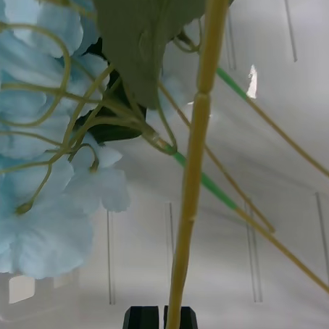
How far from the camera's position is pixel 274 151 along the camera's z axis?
0.707ft

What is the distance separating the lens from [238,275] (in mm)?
203

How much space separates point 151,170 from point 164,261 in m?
0.072

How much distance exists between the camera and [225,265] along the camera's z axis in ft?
0.676

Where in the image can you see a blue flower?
(42, 157)

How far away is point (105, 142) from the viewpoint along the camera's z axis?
236 mm

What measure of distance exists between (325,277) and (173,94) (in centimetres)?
17.7

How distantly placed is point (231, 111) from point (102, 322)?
0.192m

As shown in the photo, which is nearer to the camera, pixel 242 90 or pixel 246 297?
pixel 246 297

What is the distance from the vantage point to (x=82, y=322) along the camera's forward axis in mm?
213

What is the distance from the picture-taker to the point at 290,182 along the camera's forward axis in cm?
20.9

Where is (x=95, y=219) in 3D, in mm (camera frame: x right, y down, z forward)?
(-56, 45, 230)

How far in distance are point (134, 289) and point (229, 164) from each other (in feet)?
0.394

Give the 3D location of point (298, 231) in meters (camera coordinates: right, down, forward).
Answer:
(0.096, 0.048, 0.202)

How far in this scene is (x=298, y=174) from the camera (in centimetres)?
20.9

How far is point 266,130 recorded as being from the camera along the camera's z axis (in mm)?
219

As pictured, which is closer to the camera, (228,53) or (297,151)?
(297,151)
